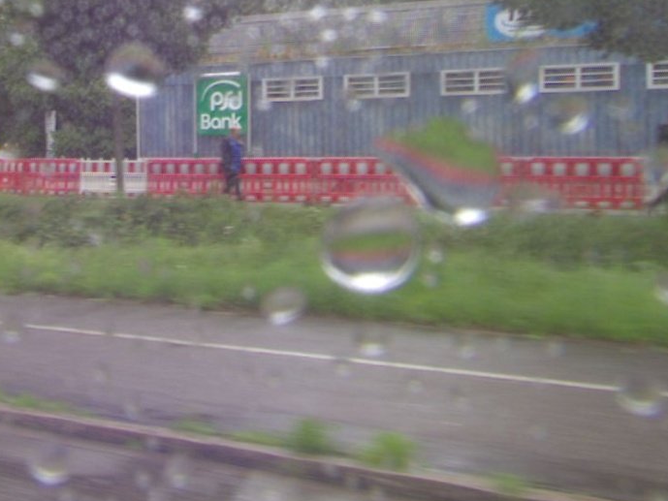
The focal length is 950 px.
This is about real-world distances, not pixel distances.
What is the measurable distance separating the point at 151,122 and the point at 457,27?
1123 cm

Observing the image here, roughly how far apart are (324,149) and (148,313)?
24.9m

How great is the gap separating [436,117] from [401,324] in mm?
24448

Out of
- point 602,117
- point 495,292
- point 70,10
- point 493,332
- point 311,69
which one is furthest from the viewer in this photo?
point 311,69

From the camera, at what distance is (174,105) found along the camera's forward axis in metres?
34.8

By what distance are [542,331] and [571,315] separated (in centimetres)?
25

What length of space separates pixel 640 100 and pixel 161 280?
78.3 ft

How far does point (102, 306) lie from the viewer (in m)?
8.77

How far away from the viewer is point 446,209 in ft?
56.6

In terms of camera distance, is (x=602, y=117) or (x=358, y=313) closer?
(x=358, y=313)

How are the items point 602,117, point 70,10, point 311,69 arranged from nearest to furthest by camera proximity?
point 70,10, point 602,117, point 311,69

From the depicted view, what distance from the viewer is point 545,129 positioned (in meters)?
31.0

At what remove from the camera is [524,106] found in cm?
3107

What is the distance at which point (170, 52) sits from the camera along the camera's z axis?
17.4m

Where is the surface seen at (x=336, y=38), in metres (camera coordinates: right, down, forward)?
(0.09, -7.34, 34.73)

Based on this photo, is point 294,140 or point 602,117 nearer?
point 602,117

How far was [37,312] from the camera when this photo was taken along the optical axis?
8146 mm

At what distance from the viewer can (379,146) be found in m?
32.7

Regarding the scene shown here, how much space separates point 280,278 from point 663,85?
2363 cm

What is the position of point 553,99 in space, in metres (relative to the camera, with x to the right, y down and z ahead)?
(6.44, -4.47, 30.78)

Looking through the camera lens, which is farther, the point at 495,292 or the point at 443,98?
the point at 443,98

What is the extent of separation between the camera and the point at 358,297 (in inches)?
332

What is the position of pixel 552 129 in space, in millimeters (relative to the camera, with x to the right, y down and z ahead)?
(6426, -3608, 30918)
